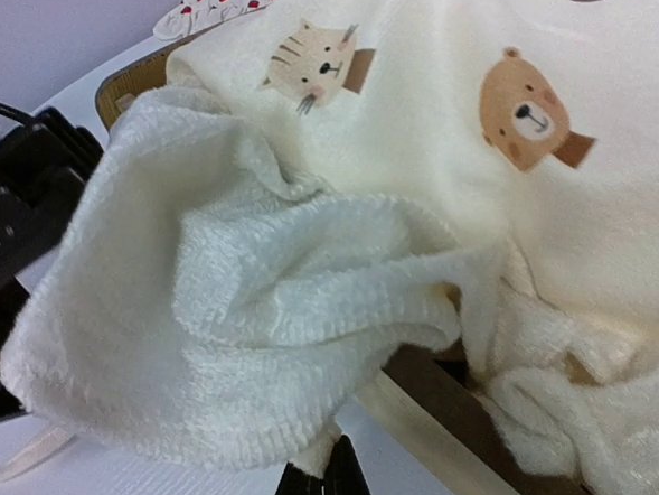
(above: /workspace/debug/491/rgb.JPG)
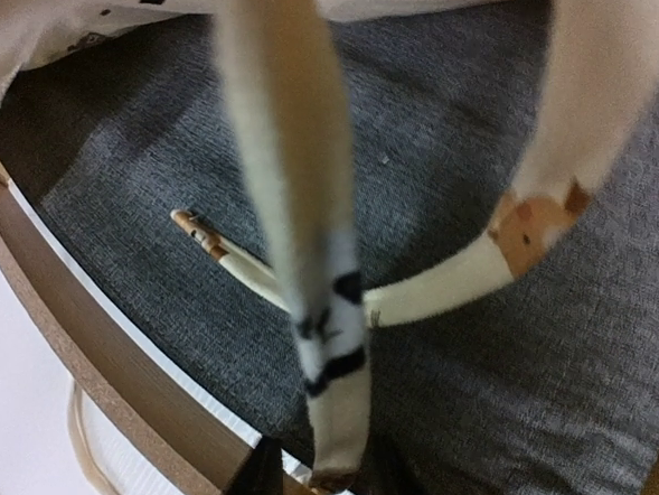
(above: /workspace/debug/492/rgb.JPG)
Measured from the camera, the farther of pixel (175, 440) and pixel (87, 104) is pixel (87, 104).
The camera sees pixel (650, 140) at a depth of 0.132 metres.
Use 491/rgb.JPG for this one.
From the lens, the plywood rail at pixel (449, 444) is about 0.072 metres away.
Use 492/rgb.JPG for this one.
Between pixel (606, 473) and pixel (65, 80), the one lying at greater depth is pixel (65, 80).
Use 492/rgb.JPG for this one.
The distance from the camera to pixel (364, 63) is 0.172 metres.
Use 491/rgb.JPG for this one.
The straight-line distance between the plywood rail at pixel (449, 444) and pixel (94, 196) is 0.088 metres.
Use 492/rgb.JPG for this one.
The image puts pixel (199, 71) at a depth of 0.185 metres.
